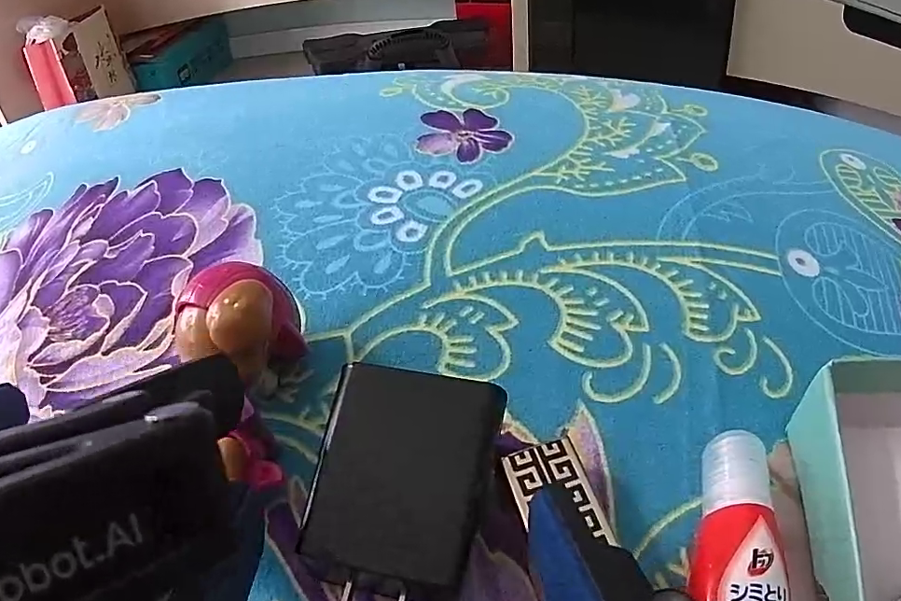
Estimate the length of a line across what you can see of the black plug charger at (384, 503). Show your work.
Physical size ≈ 3.8 cm
Endpoints: (312, 486), (476, 526)
Size in pixels = sqrt((476 - 312)^2 + (526 - 486)^2) = 169 px
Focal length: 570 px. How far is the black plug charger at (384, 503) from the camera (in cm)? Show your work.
Distance from the camera = focal length * physical size / size in pixels = 570 * 3.8 / 169 = 12.8 cm
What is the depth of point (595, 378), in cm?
16.3
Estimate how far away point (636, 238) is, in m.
0.195
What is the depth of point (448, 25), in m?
1.114
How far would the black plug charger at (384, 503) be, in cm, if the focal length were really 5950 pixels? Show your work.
Distance from the camera = focal length * physical size / size in pixels = 5950 * 3.8 / 169 = 133.8 cm
